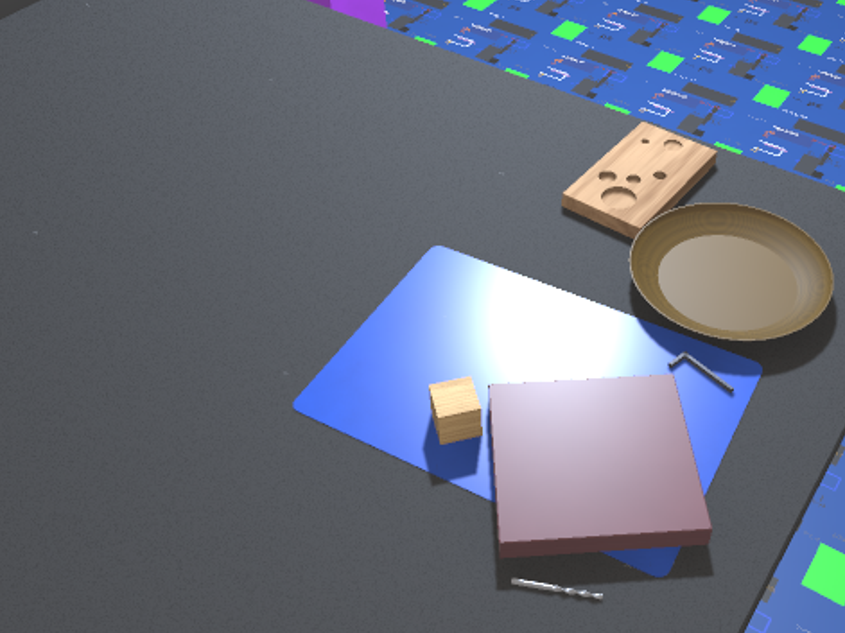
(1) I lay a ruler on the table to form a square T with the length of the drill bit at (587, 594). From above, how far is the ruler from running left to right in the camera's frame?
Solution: 71°
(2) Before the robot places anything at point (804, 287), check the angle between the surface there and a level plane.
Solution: 25°
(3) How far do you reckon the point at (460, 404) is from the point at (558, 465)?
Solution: 9.7 centimeters
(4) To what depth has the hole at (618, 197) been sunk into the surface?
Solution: 0.6 centimeters
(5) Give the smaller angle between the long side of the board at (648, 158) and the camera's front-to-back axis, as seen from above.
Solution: 44°
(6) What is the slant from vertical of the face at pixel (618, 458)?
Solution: 90°
